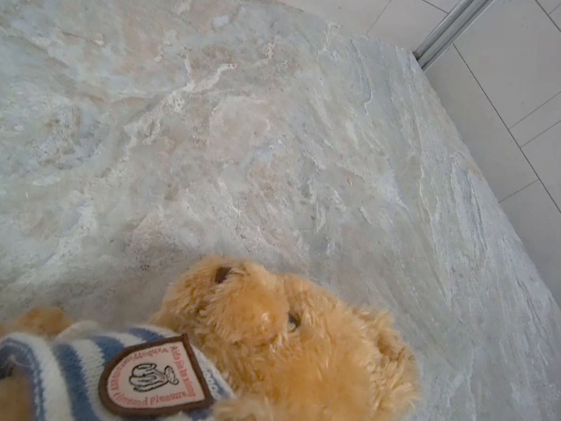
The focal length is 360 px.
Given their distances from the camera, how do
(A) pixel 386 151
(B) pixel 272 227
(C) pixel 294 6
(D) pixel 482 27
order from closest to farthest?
(B) pixel 272 227 < (A) pixel 386 151 < (C) pixel 294 6 < (D) pixel 482 27

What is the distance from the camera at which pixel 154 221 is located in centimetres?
26.5

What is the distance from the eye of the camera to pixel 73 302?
206 mm

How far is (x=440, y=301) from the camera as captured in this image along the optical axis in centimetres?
40.9

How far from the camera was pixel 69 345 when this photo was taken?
0.390 ft

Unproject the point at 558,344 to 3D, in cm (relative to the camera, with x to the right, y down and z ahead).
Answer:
(36.9, 16.9, 50.4)

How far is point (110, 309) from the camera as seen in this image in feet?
0.71

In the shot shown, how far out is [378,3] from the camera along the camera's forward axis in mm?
662

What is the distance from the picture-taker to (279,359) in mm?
143

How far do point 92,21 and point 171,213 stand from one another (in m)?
0.20

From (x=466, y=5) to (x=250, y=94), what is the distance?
531 mm

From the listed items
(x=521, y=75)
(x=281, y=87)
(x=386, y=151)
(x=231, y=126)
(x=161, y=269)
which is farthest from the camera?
(x=521, y=75)

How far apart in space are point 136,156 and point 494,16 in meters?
0.70

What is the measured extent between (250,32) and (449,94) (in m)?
0.47

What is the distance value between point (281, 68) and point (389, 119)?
0.19 metres

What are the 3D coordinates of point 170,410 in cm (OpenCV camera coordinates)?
(-3.5, 5.9, 10.6)

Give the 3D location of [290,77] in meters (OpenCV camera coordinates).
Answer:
(0.009, -0.154, 0.471)

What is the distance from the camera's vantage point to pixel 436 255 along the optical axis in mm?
449

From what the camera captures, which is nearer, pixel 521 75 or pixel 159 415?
pixel 159 415

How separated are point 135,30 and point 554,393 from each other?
1.977ft

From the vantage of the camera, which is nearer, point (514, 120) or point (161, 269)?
point (161, 269)

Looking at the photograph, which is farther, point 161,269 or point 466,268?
point 466,268

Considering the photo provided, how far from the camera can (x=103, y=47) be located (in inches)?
12.81
